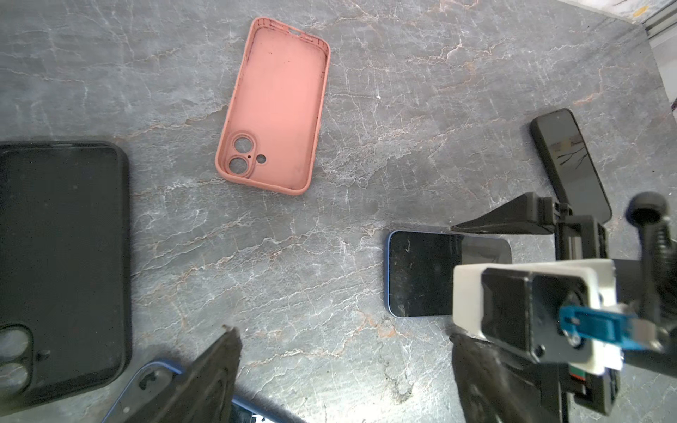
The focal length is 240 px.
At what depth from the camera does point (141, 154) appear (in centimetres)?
17.8

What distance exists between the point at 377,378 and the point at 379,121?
0.22 metres

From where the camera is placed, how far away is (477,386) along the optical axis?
77 mm

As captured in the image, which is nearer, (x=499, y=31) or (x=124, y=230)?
(x=124, y=230)

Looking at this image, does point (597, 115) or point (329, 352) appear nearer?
point (329, 352)

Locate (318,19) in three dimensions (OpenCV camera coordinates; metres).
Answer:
(-0.030, -0.185, 0.246)

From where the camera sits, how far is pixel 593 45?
39.3cm

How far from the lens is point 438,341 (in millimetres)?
220

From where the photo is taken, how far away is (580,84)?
1.185ft

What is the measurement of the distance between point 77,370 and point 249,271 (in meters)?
0.11

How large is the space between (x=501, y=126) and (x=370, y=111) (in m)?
0.17

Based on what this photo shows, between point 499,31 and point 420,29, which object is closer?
point 420,29

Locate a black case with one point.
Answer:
(62, 256)

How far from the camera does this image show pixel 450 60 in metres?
0.29

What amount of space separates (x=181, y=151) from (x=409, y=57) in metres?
0.25

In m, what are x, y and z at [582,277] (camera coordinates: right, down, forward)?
(0.110, 0.030, 0.110)

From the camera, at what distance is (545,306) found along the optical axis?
0.10m

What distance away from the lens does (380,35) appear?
0.27 m

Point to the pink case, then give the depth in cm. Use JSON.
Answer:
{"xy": [274, 106], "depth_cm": 21.3}
